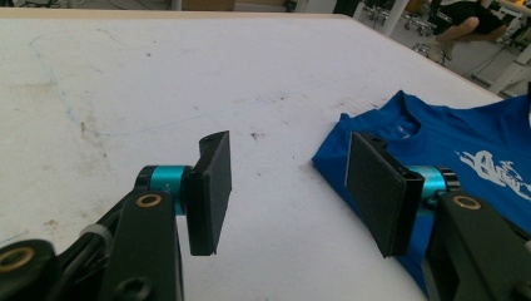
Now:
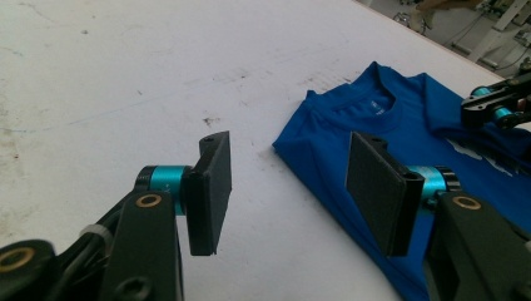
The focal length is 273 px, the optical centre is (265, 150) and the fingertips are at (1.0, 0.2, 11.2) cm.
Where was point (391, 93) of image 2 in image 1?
[416, 120]
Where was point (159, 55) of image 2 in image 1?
[210, 76]
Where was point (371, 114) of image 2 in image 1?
[398, 138]
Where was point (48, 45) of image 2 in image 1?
[121, 65]
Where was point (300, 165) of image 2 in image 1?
[337, 178]
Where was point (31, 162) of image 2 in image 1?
[116, 160]
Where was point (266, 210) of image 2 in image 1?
[307, 215]
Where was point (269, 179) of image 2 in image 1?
[309, 189]
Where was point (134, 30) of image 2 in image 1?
[188, 54]
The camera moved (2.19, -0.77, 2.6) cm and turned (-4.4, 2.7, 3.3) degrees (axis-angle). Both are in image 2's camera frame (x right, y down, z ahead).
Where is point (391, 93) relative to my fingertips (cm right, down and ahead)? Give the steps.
In image 1: (416, 120)
Lens distortion: small
Without the rotation = (416, 120) rotated by (4.4, -2.7, -3.3) degrees = (399, 91)
Shift in x = 399 - 391 = 8 px, too small to triangulate
Depth ≈ 29.5 cm
Right of the camera = (x - centre x) × depth / focal length = (391 - 265) × 29.5 / 273 = 13.6 cm
Down from the camera = (y - centre y) × depth / focal length = (93 - 150) × 29.5 / 273 = -6.2 cm
From the fingertips = (right, down, depth) - fingertips = (13.6, -6.2, 29.5) - (1.0, 0.2, 11.2) = (12.6, -6.4, 18.3) cm
Is that point where the fingertips would close? no
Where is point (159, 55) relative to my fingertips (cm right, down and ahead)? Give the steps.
In image 1: (210, 76)
Lens distortion: small
Without the rotation = (210, 76) rotated by (4.4, -2.7, -3.3) degrees = (190, 56)
Shift in x = 190 - 159 = 31 px
Pixels from centre = 190 - 265 = -75 px
Depth = (focal length × move right - pixels from centre × move ahead) / shift = (273 × 2.19 - (-75) × 2.6) / 31 = (597.87 - (-195)) / 31 = 792.87 / 31 = 25.6 cm
Right of the camera = (x - centre x) × depth / focal length = (159 - 265) × 25.6 / 273 = -9.9 cm
Down from the camera = (y - centre y) × depth / focal length = (55 - 150) × 25.6 / 273 = -8.9 cm
From the fingertips = (right, down, depth) - fingertips = (-9.9, -8.9, 25.6) - (1.0, 0.2, 11.2) = (-10.9, -9.1, 14.4) cm
Is that point where the fingertips would close? no
